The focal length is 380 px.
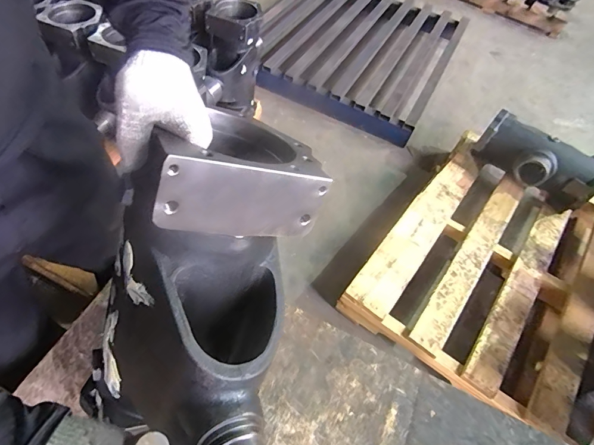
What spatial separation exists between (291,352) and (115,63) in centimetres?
101.0

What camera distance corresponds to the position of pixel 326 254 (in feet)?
4.804

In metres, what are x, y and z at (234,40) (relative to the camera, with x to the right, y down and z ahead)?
(-0.223, -0.643, 1.323)

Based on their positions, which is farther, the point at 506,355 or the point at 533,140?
the point at 533,140

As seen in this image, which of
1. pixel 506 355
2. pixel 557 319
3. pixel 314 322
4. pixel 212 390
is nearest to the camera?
pixel 212 390

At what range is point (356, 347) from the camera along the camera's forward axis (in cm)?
69.1

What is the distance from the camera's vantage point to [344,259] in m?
1.406

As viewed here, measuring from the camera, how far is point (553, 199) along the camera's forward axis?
1.497 metres

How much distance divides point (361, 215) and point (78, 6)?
1259mm

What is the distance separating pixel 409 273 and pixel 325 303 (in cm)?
28.8

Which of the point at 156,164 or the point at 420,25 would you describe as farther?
the point at 420,25

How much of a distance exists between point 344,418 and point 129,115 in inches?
21.91

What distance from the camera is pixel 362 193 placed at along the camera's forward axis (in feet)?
5.327

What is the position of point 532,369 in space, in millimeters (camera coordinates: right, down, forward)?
(718, 451, 1236)

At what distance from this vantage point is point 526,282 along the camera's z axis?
1.272 m

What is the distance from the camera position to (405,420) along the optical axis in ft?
2.070

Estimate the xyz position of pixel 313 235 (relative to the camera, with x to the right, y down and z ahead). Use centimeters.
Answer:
(5.9, 5.2, 149.8)

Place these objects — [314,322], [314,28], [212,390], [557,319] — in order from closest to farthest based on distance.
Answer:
[212,390] < [314,322] < [557,319] < [314,28]

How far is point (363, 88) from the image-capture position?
1858mm

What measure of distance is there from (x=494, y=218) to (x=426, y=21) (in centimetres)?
157.3

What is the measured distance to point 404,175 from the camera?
1.660 meters

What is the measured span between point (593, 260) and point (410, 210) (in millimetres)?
673

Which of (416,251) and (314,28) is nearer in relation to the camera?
(416,251)
